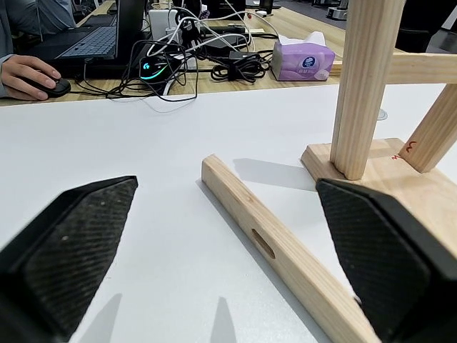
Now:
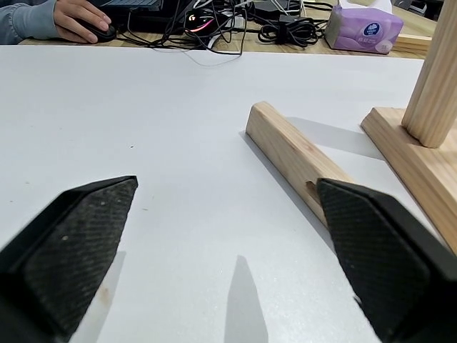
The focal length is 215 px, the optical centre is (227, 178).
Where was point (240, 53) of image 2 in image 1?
[195, 96]
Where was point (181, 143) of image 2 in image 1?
[141, 201]
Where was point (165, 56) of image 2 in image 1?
[121, 105]
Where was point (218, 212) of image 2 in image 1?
[178, 267]
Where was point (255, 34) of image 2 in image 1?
[208, 73]
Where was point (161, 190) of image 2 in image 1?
[125, 253]
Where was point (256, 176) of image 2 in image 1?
[212, 224]
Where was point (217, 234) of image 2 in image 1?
[178, 290]
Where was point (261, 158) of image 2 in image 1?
[216, 206]
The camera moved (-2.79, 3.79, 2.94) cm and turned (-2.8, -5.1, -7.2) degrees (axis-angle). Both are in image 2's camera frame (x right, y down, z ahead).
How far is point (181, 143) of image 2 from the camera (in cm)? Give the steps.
In image 1: (141, 201)
Lens distortion: small
Without the rotation = (141, 201) rotated by (2.8, 5.1, 7.2) degrees = (161, 180)
Parallax in y = 180 - 143 = 37 px
Pixels from centre = 180 - 178 = 2 px
Depth = (focal length · move down - pixels from centre · move ahead) / parallax = (215 · 3.79 - 2 · 2.94) / 37 = (814.85 - 5.88) / 37 = 808.97 / 37 = 21.9 cm
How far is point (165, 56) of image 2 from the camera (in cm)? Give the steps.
In image 1: (121, 105)
Lens distortion: small
Without the rotation = (121, 105) rotated by (2.8, 5.1, 7.2) degrees = (152, 85)
Parallax in y = 85 - 56 = 29 px
Pixels from centre = 85 - 178 = -93 px
Depth = (focal length · move down - pixels from centre · move ahead) / parallax = (215 · 3.79 - (-93) · 2.94) / 29 = (814.85 - (-273.42)) / 29 = 1088.27 / 29 = 37.5 cm
